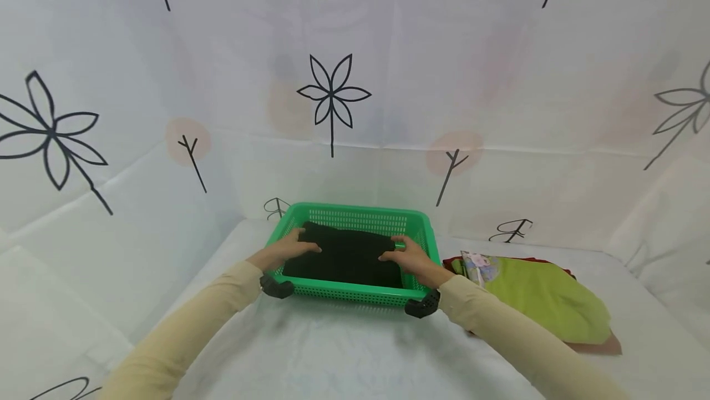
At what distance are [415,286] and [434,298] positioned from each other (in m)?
0.17

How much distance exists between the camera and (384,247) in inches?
34.69

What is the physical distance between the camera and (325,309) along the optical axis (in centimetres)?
53.1

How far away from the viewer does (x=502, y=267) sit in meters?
0.55

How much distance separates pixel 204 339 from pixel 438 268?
13.78 inches

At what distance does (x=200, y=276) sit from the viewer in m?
0.61

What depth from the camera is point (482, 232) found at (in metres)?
0.68

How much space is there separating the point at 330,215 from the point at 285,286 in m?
0.28

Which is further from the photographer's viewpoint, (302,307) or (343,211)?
(343,211)

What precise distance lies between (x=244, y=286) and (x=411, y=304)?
0.26m

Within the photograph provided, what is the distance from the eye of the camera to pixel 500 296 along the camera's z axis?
49.9cm

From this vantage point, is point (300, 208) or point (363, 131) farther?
point (300, 208)

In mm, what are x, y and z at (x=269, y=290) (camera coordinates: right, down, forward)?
(-123, 161, 419)

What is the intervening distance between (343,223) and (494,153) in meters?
0.39

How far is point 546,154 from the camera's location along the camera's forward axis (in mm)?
514

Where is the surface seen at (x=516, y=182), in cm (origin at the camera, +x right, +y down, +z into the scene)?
(37.0, -4.3, 56.3)

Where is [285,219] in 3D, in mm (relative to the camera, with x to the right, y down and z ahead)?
(-142, 52, 615)

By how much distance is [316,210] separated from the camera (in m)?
0.69

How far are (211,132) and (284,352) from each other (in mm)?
545

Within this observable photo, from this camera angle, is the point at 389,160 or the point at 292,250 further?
the point at 389,160

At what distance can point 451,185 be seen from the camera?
23.28 inches
